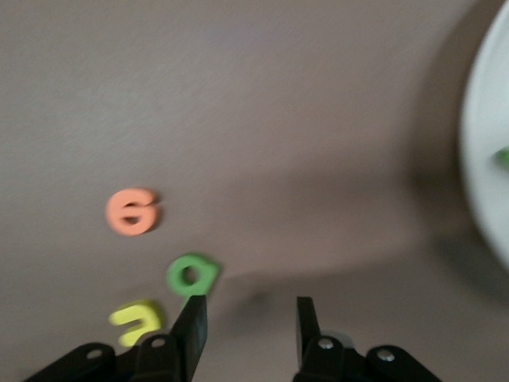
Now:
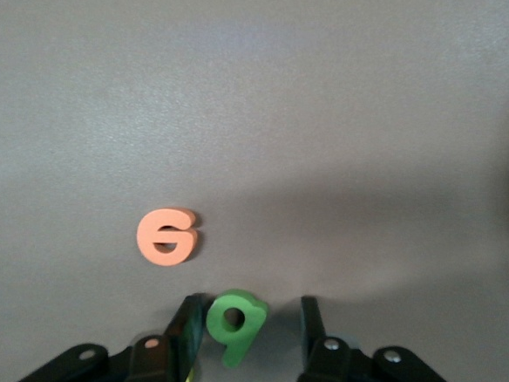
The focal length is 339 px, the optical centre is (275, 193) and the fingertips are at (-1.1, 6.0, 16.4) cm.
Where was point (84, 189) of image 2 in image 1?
[61, 177]
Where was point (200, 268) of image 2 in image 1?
[161, 236]
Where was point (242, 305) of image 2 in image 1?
[196, 264]
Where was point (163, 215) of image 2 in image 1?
[127, 195]
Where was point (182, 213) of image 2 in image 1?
[144, 192]
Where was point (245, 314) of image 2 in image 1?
[198, 271]
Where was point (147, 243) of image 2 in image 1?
[115, 219]
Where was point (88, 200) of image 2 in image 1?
[65, 185]
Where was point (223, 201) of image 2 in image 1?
[177, 181]
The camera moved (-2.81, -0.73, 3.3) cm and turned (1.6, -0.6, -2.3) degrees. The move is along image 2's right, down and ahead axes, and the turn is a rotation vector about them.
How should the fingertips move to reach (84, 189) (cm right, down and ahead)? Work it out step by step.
Same point in image 1: (61, 177)
Lens distortion: small, but the parallax is too slight for a reliable depth
Depth ~ 15.6 cm
Right of the camera = (x - centre x) * depth / focal length = (84 - 275) * 15.6 / 339 = -8.8 cm
Down from the camera = (y - centre y) * depth / focal length = (189 - 193) * 15.6 / 339 = -0.2 cm
Offset = (right, down, depth) - fingertips = (-8.8, -0.2, 15.6) - (-1.1, 6.0, 16.4) = (-7.7, -6.2, -0.8) cm
Between the fingers? no
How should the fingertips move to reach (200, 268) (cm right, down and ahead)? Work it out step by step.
Same point in image 1: (161, 236)
Lens distortion: small
Corrected for the turn = (161, 236) rotated by (-1.6, 0.6, 2.3) degrees = (163, 241)
Shift in x = 163 - 200 = -37 px
Pixels from centre = 163 - 275 = -112 px
Depth = (focal length * move right - pixels from centre * move ahead) / shift = (339 * (-2.81) - (-112) * 3.3) / (-37) = (-952.59 - (-369.6)) / (-37) = -582.99 / (-37) = 15.8 cm
Right of the camera = (x - centre x) * depth / focal length = (200 - 275) * 15.8 / 339 = -3.5 cm
Down from the camera = (y - centre y) * depth / focal length = (268 - 193) * 15.8 / 339 = 3.5 cm
Offset = (right, down, depth) - fingertips = (-3.5, 3.5, 15.8) - (-1.1, 6.0, 16.4) = (-2.4, -2.5, -0.6) cm
Between the fingers? no
